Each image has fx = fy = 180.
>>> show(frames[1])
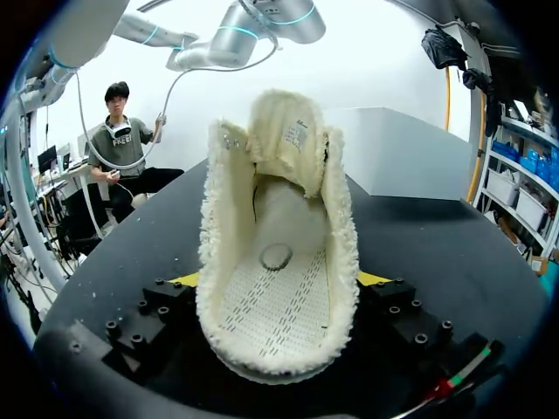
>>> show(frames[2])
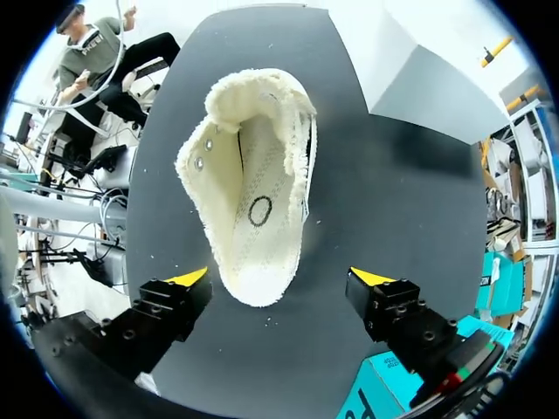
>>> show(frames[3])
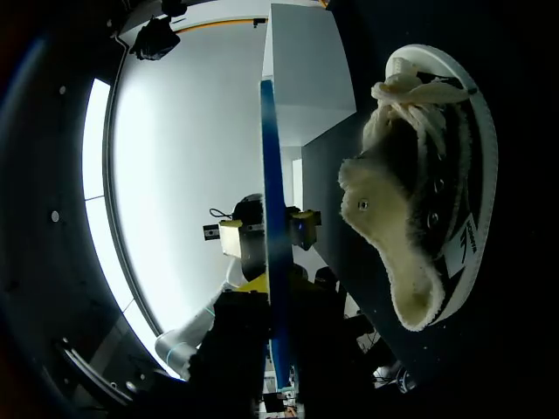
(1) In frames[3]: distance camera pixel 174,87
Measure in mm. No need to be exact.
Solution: approx. 1170 millimetres
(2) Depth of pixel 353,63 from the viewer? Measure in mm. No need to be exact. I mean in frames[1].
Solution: approx. 1041 millimetres
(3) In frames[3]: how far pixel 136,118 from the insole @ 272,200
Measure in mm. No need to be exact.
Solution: approx. 1953 millimetres
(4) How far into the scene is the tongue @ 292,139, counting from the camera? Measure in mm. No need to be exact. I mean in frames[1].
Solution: approx. 154 millimetres
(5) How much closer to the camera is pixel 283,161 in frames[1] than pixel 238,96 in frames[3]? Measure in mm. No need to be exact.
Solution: 1109 millimetres
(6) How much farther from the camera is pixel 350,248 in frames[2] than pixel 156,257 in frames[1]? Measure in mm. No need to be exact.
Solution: 68 millimetres
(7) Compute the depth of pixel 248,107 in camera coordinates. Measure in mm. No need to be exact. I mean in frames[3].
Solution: approx. 1323 millimetres
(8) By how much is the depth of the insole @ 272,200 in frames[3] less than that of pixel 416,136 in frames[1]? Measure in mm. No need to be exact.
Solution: 137 millimetres
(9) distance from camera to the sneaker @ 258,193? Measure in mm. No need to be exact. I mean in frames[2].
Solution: approx. 196 millimetres
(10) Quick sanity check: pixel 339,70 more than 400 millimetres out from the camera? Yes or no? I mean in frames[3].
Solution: no
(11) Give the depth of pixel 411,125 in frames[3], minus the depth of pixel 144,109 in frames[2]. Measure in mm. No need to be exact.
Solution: -907 millimetres
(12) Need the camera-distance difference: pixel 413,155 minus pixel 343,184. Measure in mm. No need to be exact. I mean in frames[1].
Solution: approx. 141 millimetres
